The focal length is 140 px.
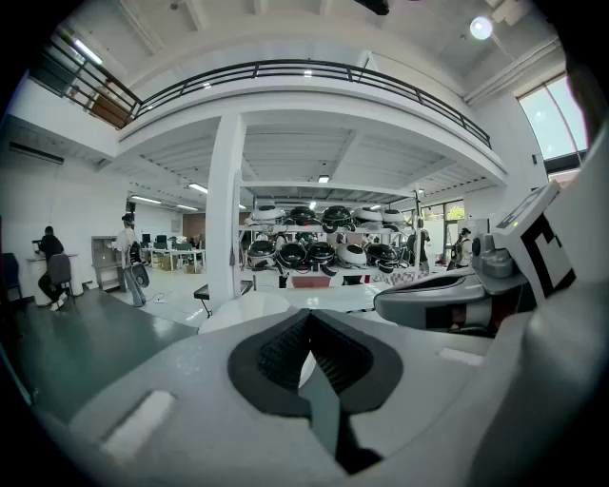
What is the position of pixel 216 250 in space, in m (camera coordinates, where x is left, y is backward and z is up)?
(0.799, -1.155, -0.087)

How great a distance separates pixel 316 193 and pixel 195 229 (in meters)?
4.891

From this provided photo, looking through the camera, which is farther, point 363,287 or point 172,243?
point 172,243

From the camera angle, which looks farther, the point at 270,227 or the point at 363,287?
the point at 363,287

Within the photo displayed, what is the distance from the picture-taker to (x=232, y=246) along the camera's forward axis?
1.253 m

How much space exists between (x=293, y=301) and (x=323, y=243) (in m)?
0.719

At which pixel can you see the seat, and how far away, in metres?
(245, 309), 1.114 metres

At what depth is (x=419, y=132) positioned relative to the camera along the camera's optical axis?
1.184 meters

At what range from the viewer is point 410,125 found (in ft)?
3.851

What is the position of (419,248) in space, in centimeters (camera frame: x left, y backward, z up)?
(-124.0, -134.3, -8.7)

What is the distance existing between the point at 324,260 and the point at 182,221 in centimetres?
571.2

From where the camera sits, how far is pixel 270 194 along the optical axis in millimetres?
1688

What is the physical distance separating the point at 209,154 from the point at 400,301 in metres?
3.182

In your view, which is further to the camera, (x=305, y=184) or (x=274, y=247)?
(x=274, y=247)

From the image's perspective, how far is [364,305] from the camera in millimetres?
1372

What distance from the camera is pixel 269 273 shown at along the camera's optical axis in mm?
1285

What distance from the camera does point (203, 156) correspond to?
2.126 metres

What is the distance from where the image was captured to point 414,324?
3.91 inches
